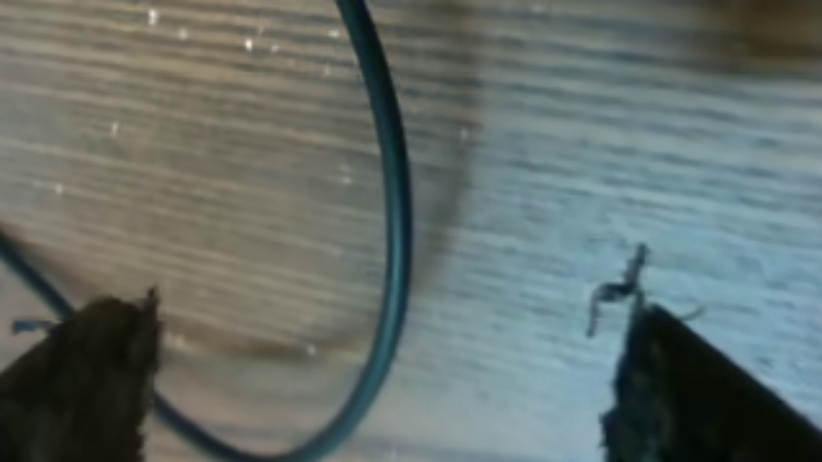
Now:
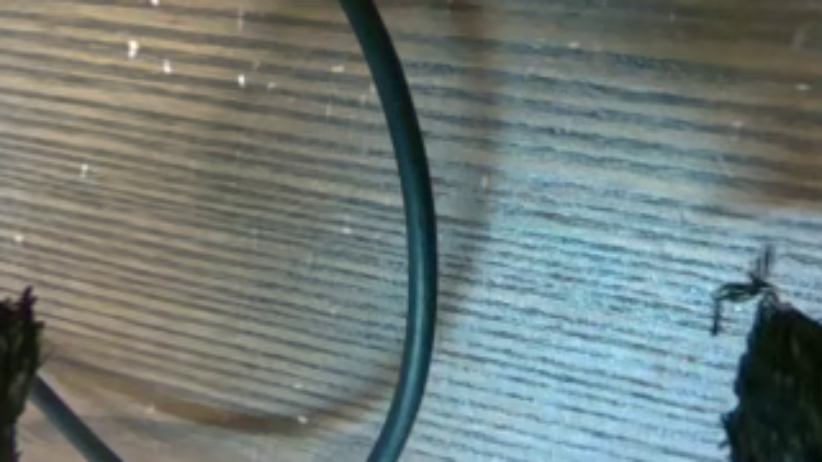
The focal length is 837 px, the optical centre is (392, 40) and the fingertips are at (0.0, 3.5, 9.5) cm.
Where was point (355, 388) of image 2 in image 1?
[357, 321]
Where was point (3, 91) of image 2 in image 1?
[42, 56]
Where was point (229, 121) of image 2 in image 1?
[238, 82]
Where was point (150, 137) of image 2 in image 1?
[169, 97]
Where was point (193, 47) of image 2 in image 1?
[205, 15]
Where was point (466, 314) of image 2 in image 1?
[452, 254]
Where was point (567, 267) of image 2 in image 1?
[540, 211]
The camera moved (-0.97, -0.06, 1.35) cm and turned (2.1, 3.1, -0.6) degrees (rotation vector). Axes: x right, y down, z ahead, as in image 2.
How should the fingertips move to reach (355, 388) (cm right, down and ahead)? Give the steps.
Same point in image 1: (357, 321)
Lens distortion: small
With the camera's turn undone = (357, 321) rotated by (-2.1, -3.1, 0.6) degrees = (308, 356)
Shift in x = 308 − 355 = -47 px
Pixels from centre = 308 − 392 = -84 px
Depth = (focal length × move right − pixels from centre × move ahead) ÷ shift = (837 × (-0.97) − (-84) × 1.35) ÷ (-47) = (-811.89 − (-113.4)) ÷ (-47) = -698.49 ÷ (-47) = 14.9 cm
Right of the camera = (x − centre x) × depth ÷ focal length = (355 − 392) × 14.9 ÷ 837 = -0.7 cm
Down from the camera = (y − centre y) × depth ÷ focal length = (388 − 40) × 14.9 ÷ 837 = 6.2 cm
From the fingertips = (right, down, depth) − fingertips = (-0.7, 6.2, 14.9) − (0.0, 3.5, 9.5) = (-0.7, 2.7, 5.4) cm
Would the fingertips close on that exact spot? no
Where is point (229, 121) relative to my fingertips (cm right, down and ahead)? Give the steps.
Same point in image 1: (238, 82)
Lens distortion: small
With the camera's turn undone = (238, 82) rotated by (-2.1, -3.1, 0.6) degrees = (190, 112)
Shift in x = 190 − 229 = -39 px
Pixels from centre = 190 − 392 = -202 px
Depth = (focal length × move right − pixels from centre × move ahead) ÷ shift = (837 × (-0.97) − (-202) × 1.35) ÷ (-39) = (-811.89 − (-272.7)) ÷ (-39) = -539.19 ÷ (-39) = 13.8 cm
Right of the camera = (x − centre x) × depth ÷ focal length = (229 − 392) × 13.8 ÷ 837 = -2.7 cm
Down from the camera = (y − centre y) × depth ÷ focal length = (121 − 40) × 13.8 ÷ 837 = 1.3 cm
From the fingertips = (right, down, depth) − fingertips = (-2.7, 1.3, 13.8) − (0.0, 3.5, 9.5) = (-2.7, -2.2, 4.3) cm
Would the fingertips close on that exact spot? no
